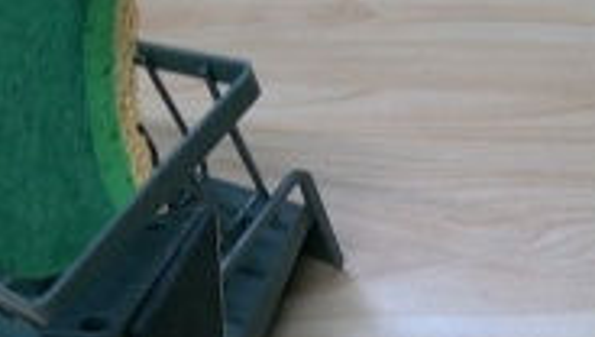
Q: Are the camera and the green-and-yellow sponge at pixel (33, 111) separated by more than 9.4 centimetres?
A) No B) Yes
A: B
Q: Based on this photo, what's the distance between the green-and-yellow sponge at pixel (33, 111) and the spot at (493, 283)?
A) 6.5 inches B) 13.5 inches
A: A
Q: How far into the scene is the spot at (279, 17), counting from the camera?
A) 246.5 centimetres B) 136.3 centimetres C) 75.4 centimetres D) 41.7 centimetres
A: D
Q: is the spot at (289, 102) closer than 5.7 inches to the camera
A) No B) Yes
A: A
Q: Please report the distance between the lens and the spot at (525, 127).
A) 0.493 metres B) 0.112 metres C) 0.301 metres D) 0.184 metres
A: C
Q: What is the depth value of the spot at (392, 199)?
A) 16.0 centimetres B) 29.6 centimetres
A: B
